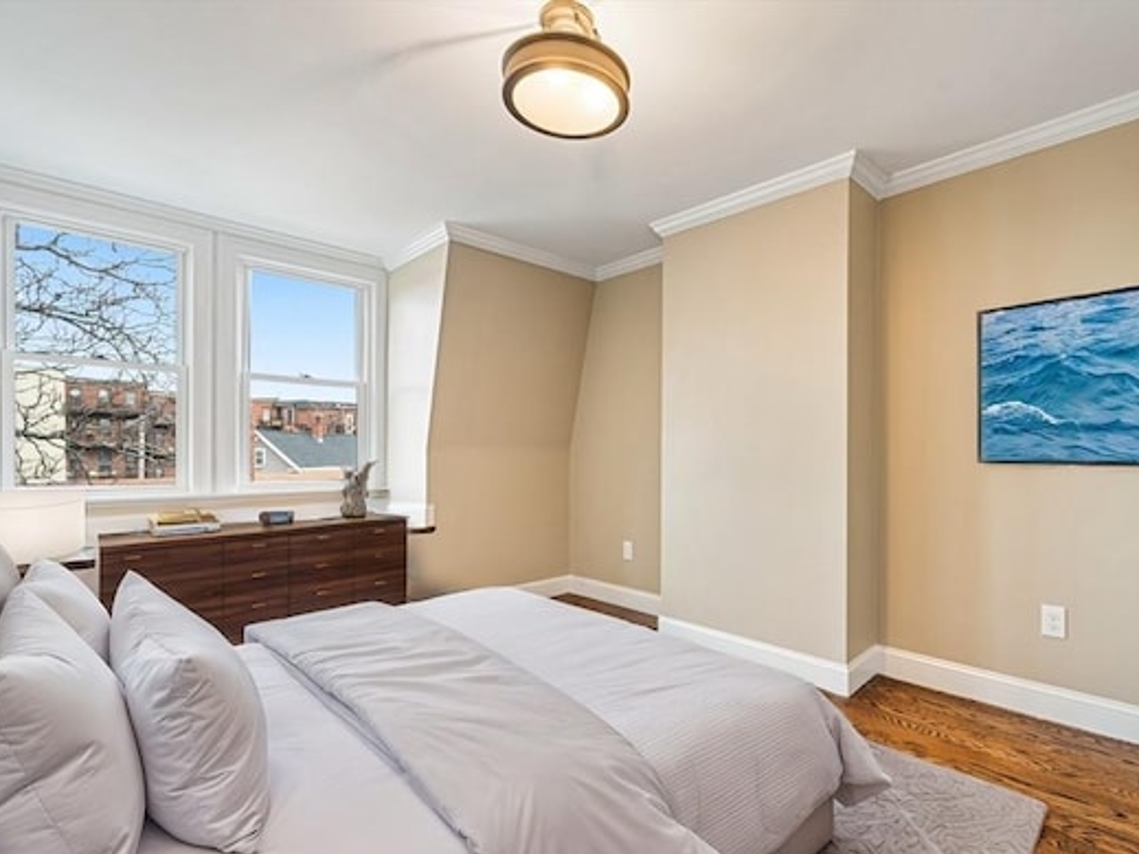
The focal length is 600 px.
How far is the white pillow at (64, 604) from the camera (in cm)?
140.6
